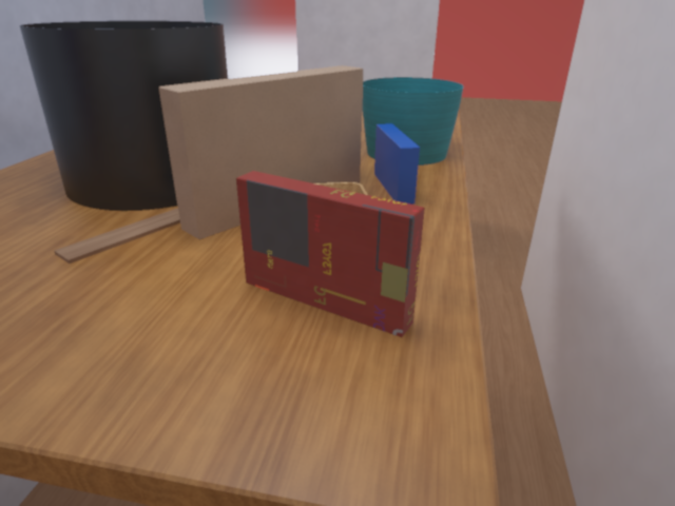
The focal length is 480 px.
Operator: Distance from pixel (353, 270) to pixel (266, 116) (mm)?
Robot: 238 millimetres
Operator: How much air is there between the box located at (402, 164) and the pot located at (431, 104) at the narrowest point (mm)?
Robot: 36 millimetres
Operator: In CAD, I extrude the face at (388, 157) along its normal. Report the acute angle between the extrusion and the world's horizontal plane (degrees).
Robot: 0 degrees
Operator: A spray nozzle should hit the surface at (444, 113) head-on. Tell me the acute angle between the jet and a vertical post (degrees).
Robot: 84 degrees
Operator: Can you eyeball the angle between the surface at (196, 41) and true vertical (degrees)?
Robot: 0 degrees
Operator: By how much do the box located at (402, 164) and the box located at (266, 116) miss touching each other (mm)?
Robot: 28 millimetres
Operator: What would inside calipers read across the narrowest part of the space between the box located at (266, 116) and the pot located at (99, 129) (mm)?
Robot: 61 millimetres
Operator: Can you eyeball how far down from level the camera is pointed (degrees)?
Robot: 28 degrees
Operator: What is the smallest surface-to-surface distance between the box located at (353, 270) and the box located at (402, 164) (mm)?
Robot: 218 millimetres
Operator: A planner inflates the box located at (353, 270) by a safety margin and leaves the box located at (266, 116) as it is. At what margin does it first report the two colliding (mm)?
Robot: 100 millimetres
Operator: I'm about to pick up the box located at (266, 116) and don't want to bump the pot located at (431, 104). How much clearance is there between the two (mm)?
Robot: 85 millimetres
